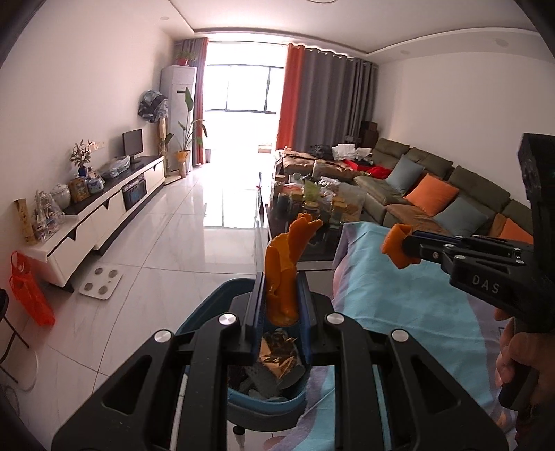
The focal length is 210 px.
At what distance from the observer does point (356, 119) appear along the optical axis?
331.0cm

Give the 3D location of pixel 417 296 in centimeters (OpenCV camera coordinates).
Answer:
(22.4, 11.7, 27.9)

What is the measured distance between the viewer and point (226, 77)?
319.3 cm

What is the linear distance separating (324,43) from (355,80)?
35.04 inches

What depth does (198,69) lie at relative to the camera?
2.544 metres

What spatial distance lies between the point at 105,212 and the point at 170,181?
147.1cm

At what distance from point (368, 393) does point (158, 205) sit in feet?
7.943

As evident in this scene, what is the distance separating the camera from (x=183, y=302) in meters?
1.041

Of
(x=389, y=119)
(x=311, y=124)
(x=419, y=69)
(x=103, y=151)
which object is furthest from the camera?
(x=311, y=124)

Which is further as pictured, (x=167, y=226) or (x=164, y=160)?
(x=164, y=160)

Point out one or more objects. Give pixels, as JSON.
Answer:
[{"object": "round teal plastic bin", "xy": [208, 305]}]

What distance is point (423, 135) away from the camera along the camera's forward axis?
7.025ft

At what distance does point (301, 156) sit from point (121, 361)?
9.254ft

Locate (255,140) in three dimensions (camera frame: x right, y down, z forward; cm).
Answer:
(-47.8, -166.2, 397.0)

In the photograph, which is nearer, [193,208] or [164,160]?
[193,208]

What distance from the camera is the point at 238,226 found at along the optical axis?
6.139 ft

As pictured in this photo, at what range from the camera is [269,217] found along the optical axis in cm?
121.2

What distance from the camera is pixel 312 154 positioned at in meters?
2.959
